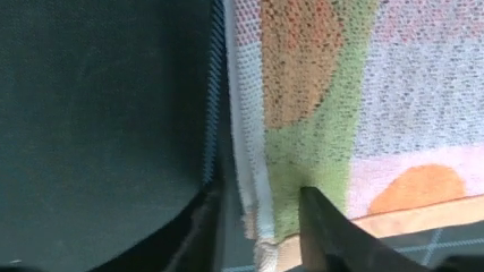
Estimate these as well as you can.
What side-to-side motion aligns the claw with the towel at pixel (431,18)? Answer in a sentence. To be in line with the towel at pixel (431,18), the fingertips should slide 0.05 m to the right.
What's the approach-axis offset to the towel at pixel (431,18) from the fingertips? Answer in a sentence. Ignoring sideways offset, the towel at pixel (431,18) is ahead of the fingertips along the approach axis by 0.03 m.
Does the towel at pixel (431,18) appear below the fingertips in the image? No.
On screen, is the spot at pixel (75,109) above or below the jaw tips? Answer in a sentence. The spot at pixel (75,109) appears above the jaw tips in the image.
